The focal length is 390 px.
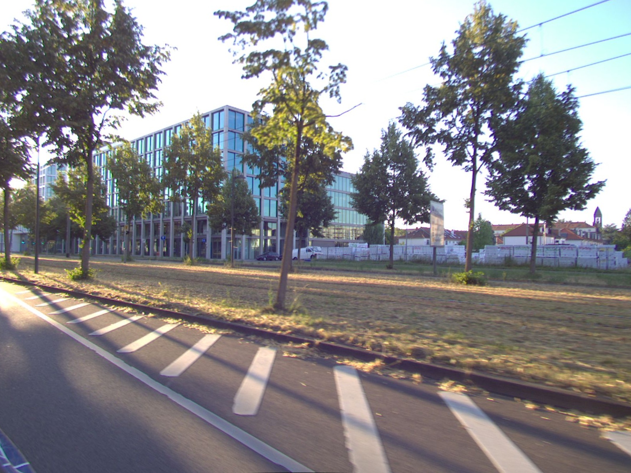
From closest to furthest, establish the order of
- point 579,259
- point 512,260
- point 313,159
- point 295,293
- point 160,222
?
point 295,293 → point 313,159 → point 579,259 → point 512,260 → point 160,222

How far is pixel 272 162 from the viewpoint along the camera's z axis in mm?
22817

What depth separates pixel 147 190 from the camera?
34.3 metres

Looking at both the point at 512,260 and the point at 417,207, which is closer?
the point at 417,207

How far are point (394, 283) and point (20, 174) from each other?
1896cm

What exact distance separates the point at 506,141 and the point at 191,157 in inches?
774

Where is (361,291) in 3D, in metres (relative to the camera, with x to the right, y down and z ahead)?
(1.41, 1.66, 12.29)

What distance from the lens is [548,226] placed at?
25.2 metres

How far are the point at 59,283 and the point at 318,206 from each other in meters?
24.7

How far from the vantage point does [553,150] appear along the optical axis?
78.7ft

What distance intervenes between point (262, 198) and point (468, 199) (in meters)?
55.6

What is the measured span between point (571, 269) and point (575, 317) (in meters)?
30.0

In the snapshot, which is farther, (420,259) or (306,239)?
(306,239)

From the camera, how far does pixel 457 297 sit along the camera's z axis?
10926 mm

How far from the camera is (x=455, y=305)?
30.3ft

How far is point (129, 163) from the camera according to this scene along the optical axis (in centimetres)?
3452

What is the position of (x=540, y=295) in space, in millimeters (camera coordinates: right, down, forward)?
(6780, 1725, 12131)

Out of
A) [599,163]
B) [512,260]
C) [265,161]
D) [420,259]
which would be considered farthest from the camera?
[420,259]

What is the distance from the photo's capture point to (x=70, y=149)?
520 inches

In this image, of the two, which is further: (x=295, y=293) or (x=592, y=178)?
(x=592, y=178)

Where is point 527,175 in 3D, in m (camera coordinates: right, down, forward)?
(13.09, -3.67, 24.85)

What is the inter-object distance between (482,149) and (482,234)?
39.6m

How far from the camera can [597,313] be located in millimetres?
8645
